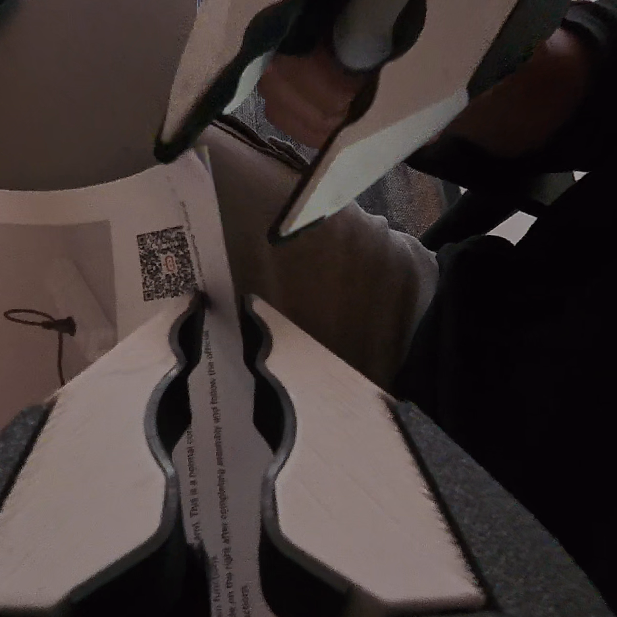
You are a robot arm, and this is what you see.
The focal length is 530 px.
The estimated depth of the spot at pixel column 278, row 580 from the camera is 7.2 cm.
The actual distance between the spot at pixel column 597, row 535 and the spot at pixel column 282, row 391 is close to 23.8 cm.
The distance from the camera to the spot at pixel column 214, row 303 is 18.5 cm.
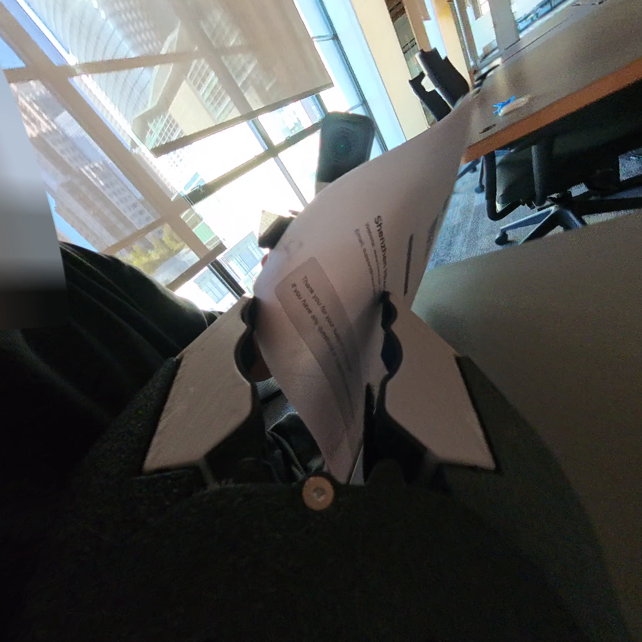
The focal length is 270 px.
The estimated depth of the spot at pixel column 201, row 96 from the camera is 175.1 cm.
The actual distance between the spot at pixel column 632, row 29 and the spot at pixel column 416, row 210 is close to 95.4 cm.
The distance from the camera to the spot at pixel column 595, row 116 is 50.0 cm.
